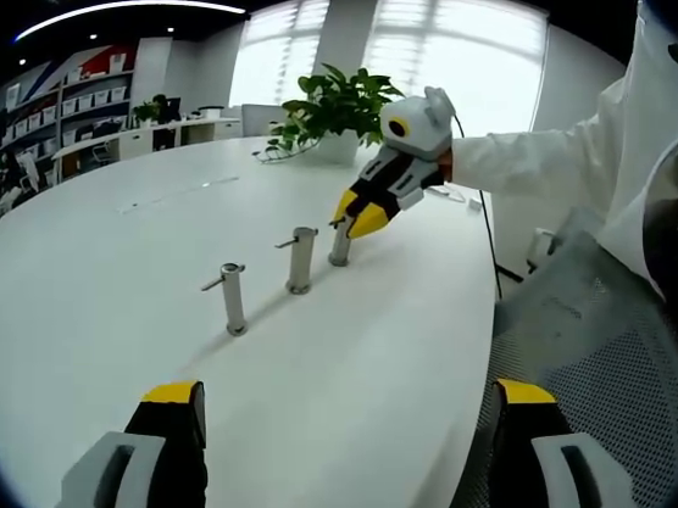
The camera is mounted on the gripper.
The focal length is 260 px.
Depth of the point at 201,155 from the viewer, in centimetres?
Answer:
Approximately 74.5 cm.
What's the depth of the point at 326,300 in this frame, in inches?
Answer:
I'd estimate 10.1 in.
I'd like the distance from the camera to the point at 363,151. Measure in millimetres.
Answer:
The point at 363,151 sits about 1280 mm away.
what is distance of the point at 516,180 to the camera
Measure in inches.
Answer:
Looks like 10.7 in.
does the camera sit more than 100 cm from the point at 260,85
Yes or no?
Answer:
yes
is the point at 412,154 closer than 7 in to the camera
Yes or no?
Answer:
no
